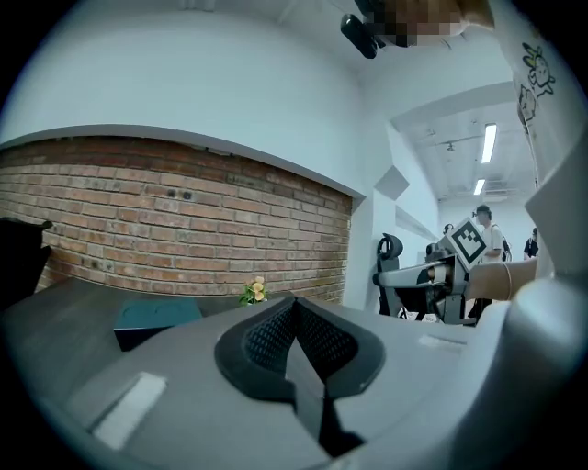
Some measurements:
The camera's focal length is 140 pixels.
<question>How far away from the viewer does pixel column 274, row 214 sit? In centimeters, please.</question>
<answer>Estimated at 71.9 cm.</answer>
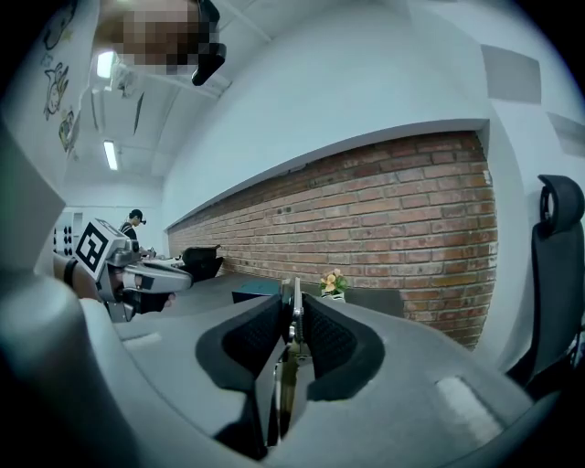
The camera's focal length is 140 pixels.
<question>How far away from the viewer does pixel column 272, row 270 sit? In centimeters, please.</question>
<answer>Estimated at 92.3 cm.</answer>
